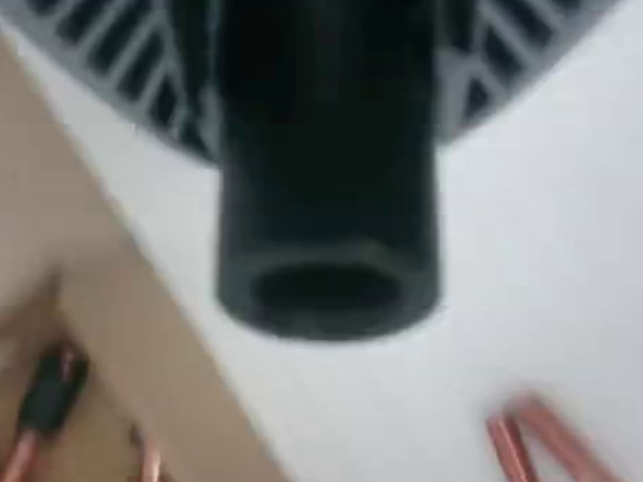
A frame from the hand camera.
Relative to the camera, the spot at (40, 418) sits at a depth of 327 mm.
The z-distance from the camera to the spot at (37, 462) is 326 mm.
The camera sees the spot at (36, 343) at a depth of 344 mm.
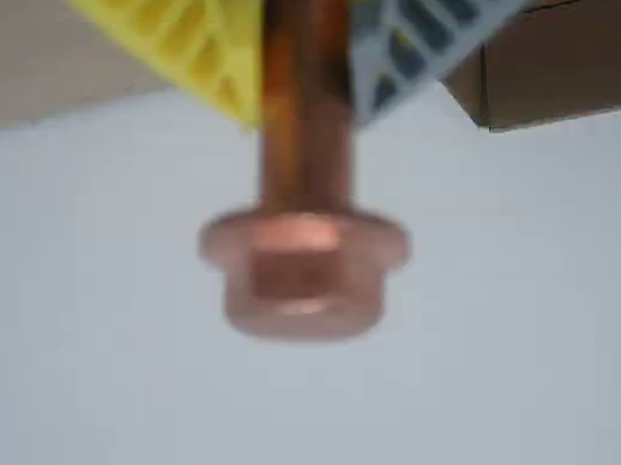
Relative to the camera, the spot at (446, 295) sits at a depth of 383 mm.
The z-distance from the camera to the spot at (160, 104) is 393 mm.
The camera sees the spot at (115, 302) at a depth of 405 mm.
